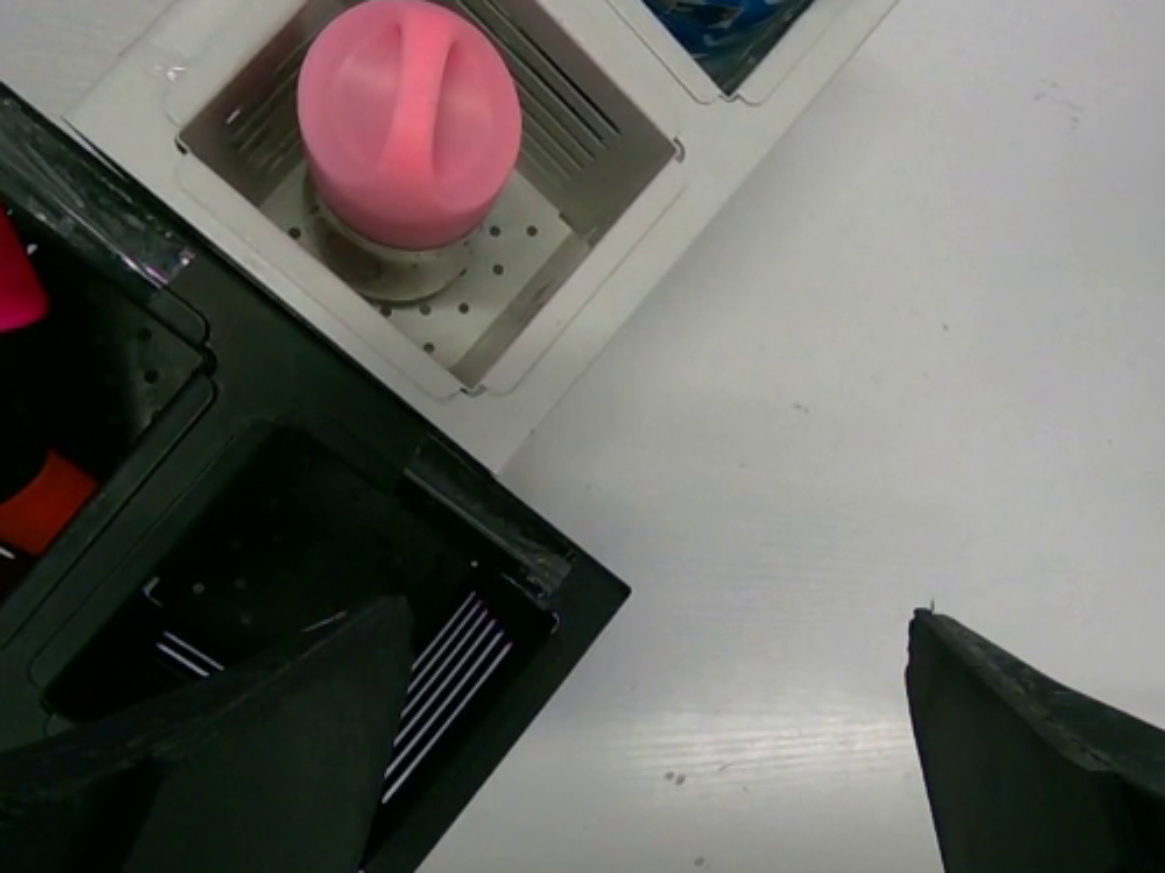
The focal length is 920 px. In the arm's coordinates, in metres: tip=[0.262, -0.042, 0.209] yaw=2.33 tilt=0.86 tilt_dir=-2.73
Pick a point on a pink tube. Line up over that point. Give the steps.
Pink tube: at (408, 119)
Spot straight below the gripper: (556, 568)
Offset right in the image ≈ -0.033 m
Offset up in the image ≈ 0.087 m
Image right, in the arm's axes = (cos(yaw), sin(yaw)) = (cos(2.33), sin(2.33)) = (-0.688, 0.725)
Image up, in the arm's axes = (-sin(yaw), cos(yaw)) = (-0.725, -0.688)
Move = offset right × image right + offset up × image up = -0.033 × (-0.688, 0.725) + 0.087 × (-0.725, -0.688) = (-0.040, -0.084) m
Target = tip + move = (0.262, -0.042) + (-0.040, -0.084) = (0.222, -0.126) m
Distance to move = √((-0.040)² + (-0.084)²) = 0.093 m
Lined up to begin with (within 0.02 m)? 0.093 ≥ 0.02, so no
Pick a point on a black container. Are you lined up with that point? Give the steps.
Black container: at (294, 573)
Spot straight below the gripper: (556, 568)
Offset right in the image ≈ -0.060 m
Offset up in the image ≈ -0.014 m
Image right, in the arm's axes = (cos(yaw), sin(yaw)) = (cos(2.33), sin(2.33)) = (-0.688, 0.725)
Image up, in the arm's axes = (-sin(yaw), cos(yaw)) = (-0.725, -0.688)
Move = offset right × image right + offset up × image up = -0.060 × (-0.688, 0.725) + (-0.014) × (-0.725, -0.688) = (0.051, -0.034) m
Target = tip + move = (0.262, -0.042) + (0.051, -0.034) = (0.313, -0.076) m
Distance to move = √(0.051² + (-0.034)²) = 0.061 m
Lined up (within 0.02 m)? 0.061 ≥ 0.02, so no
